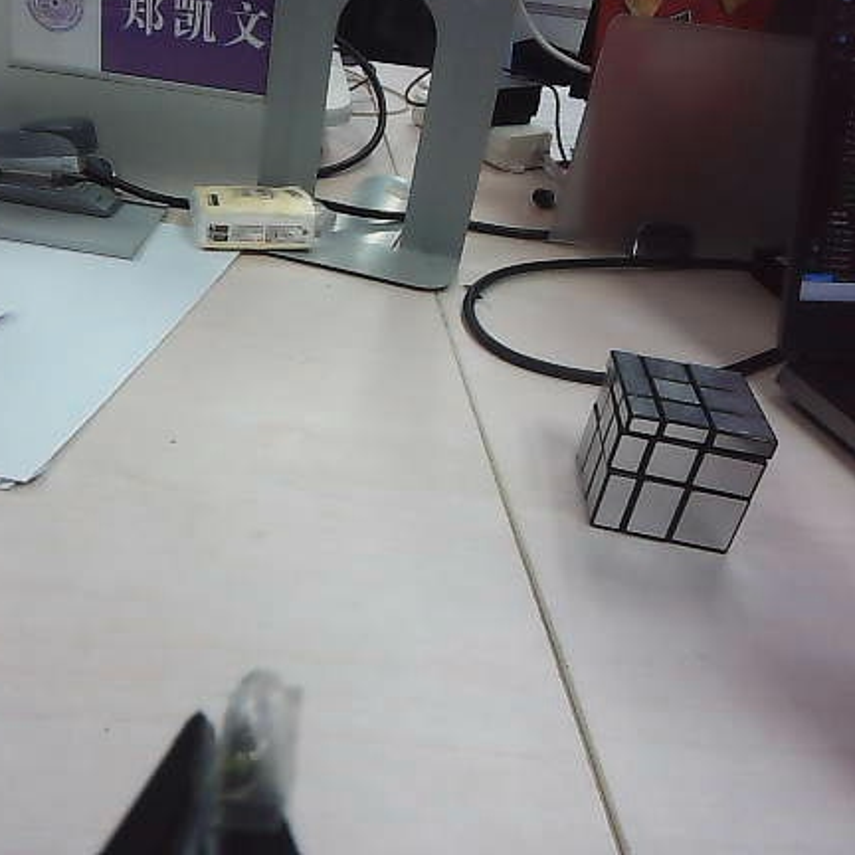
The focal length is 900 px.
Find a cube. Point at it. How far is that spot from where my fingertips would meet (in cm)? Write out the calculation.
Where the fingertips would meet: at (216, 727), depth ≈ 9.6 cm
Cube: at (677, 444), depth ≈ 36.0 cm
Forward = object depth − fingertip depth = 36.0 − 9.6 = 26.4 cm
Right of the fingertips ≈ 15.9 cm
Down from the fingertips ≈ -1.0 cm
Total distance = √(forward² + right² + down²) = √(26.4² + 15.9² + (-1.0)²) = 30.8 cm
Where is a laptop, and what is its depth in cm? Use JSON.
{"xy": [854, 291], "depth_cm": 50.8}
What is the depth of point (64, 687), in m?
0.280
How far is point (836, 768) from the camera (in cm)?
29.2
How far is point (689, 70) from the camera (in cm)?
62.2
